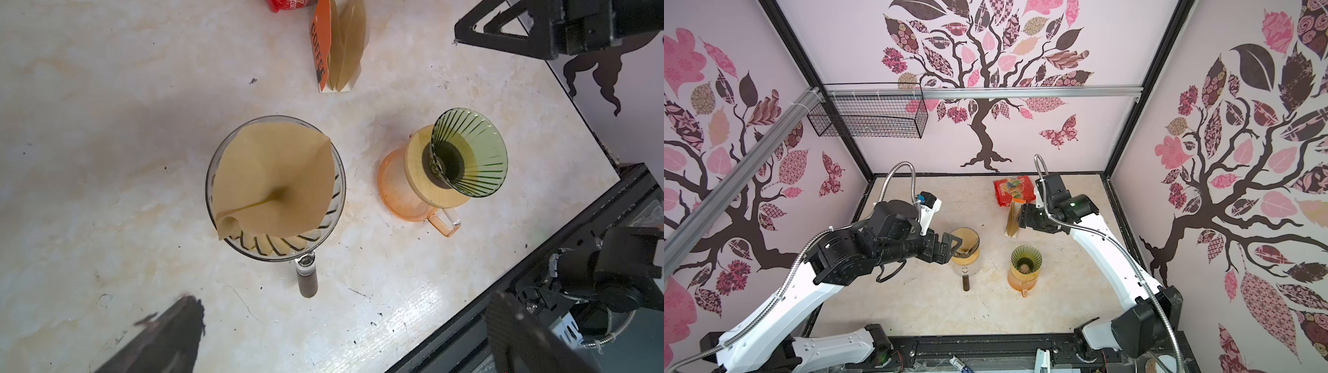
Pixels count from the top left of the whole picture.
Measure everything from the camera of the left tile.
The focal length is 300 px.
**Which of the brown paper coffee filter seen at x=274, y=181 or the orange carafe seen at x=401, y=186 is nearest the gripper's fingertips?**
The brown paper coffee filter.

